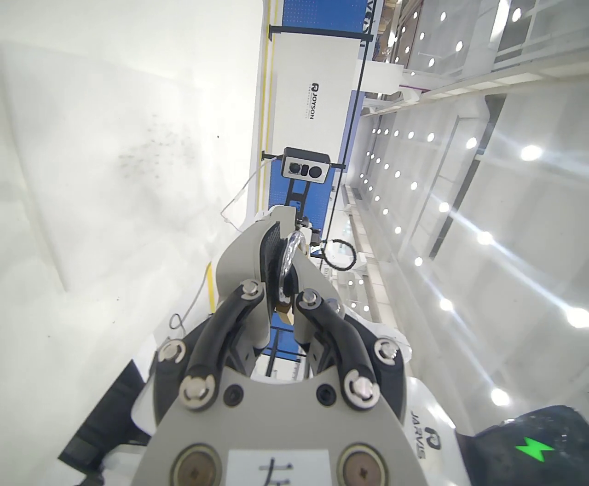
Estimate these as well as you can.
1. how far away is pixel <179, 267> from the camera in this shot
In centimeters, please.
about 39.6 centimeters
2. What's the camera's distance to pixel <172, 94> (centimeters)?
about 27.8 centimeters
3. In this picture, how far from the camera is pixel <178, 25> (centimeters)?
about 25.4 centimeters
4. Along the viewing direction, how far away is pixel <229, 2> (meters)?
about 0.350 meters
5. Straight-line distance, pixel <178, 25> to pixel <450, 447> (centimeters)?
about 73.9 centimeters
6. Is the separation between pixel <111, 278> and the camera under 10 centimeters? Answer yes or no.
no
